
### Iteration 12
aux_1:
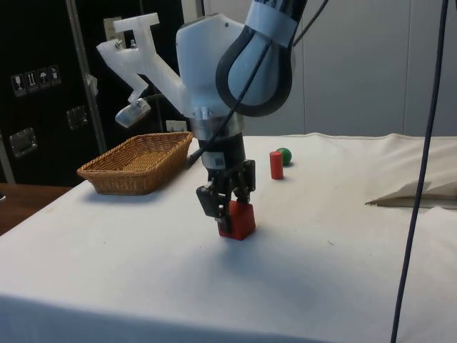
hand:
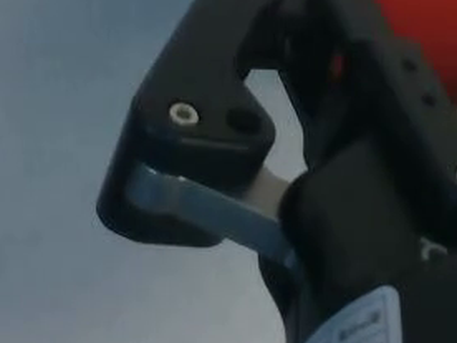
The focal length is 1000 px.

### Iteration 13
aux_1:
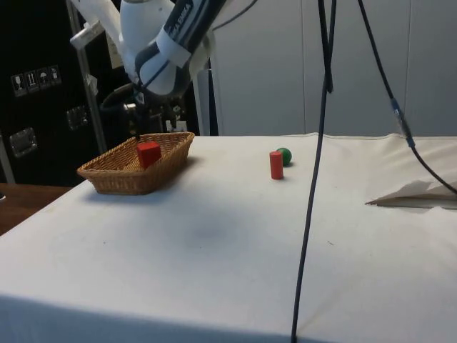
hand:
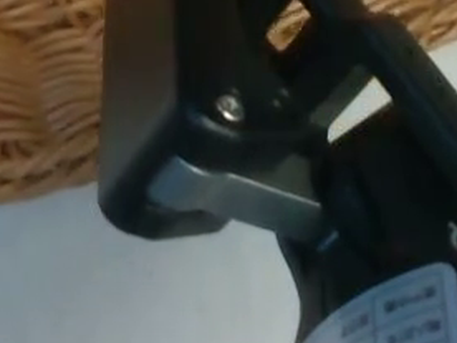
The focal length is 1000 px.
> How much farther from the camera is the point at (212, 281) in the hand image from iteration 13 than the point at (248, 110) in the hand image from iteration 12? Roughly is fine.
238 mm
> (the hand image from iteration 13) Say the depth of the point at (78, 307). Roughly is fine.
380 mm
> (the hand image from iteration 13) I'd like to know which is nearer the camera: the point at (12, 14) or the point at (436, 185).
the point at (436, 185)
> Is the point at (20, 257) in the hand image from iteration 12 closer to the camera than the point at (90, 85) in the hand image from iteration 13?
no
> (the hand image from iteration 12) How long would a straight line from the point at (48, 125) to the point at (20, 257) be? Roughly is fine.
70 mm
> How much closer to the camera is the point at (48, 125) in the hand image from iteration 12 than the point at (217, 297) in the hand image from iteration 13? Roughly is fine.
76 mm
